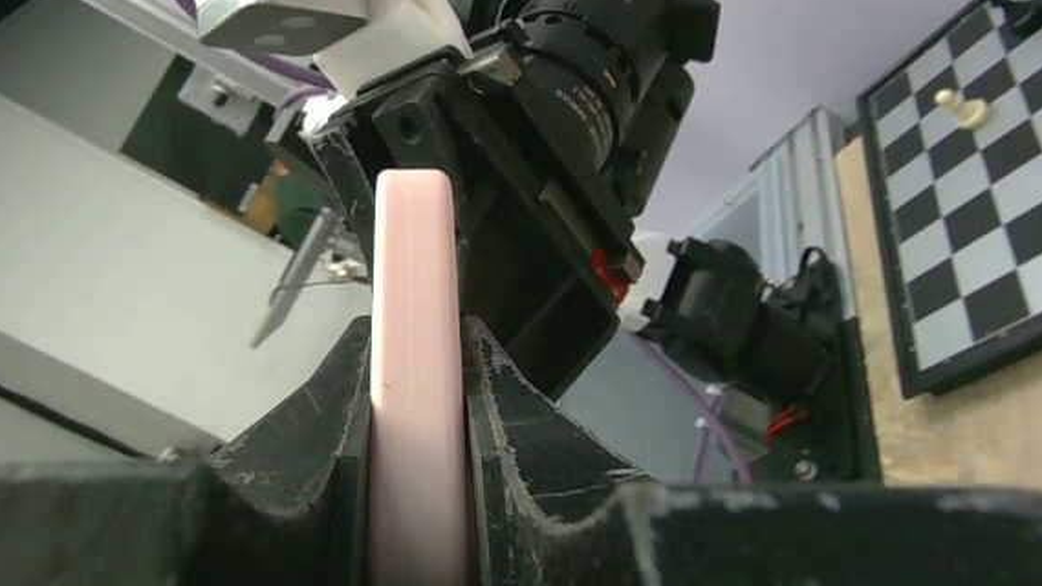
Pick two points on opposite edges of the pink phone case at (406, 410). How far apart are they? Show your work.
Physical size ~ 1.1 cm
Edges: (372, 410), (462, 410)
Apparent size = 462 - 372 = 90 px
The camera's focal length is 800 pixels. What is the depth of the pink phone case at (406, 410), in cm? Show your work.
Distance from the camera = focal length * physical size / apparent size = 800 * 1.1 / 90 = 9.8 cm
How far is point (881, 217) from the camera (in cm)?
58.4
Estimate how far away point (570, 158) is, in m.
0.240
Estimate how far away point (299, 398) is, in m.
0.100
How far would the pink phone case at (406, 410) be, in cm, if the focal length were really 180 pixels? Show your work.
Distance from the camera = focal length * physical size / apparent size = 180 * 1.1 / 90 = 2.2 cm
